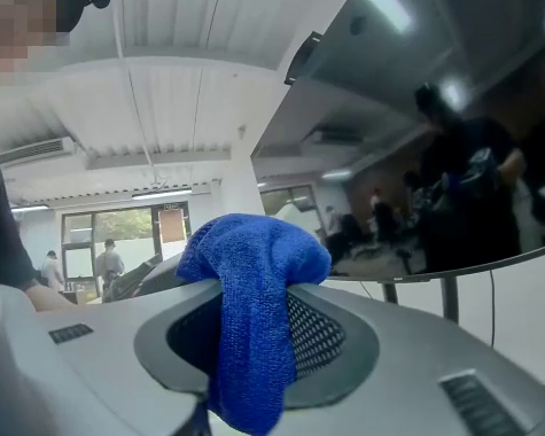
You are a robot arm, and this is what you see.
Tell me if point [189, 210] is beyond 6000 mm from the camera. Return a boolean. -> false
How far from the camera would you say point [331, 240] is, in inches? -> about 21.0 in
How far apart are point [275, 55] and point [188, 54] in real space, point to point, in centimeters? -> about 80.3 cm
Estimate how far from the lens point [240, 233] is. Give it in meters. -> about 0.104 m
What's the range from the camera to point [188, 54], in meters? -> about 0.930 m
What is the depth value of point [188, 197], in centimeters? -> about 392.1 cm
